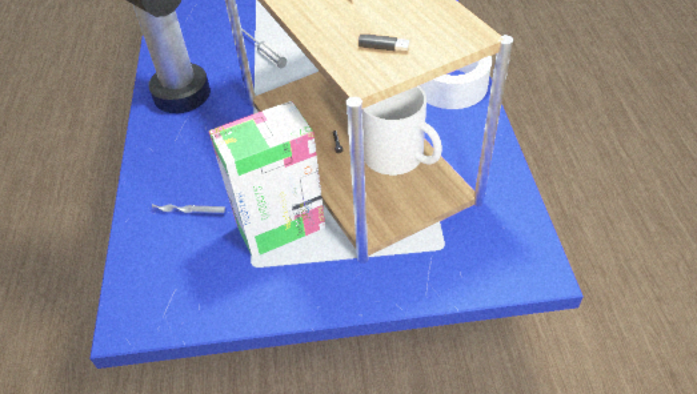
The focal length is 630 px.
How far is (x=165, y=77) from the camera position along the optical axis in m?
0.923

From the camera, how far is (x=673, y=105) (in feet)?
6.150

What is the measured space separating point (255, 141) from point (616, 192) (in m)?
1.289

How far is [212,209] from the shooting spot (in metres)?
0.813

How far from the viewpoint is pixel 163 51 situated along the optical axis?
0.887 meters

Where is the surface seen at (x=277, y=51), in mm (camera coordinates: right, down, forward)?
(-117, -242, 1044)

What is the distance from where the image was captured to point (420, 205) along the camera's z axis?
79.6 centimetres

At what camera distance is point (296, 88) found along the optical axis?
959 mm

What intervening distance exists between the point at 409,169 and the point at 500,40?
0.251m

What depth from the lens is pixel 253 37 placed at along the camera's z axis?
3.523 ft

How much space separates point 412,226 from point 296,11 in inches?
11.40

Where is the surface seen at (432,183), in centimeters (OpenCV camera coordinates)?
(10.9, -1.8, 82.0)

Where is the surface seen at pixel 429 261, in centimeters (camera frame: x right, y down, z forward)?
(9.8, 7.8, 75.7)

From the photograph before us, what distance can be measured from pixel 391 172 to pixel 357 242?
5.51 inches

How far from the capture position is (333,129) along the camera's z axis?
0.895 meters

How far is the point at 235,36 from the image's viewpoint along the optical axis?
86.0 cm
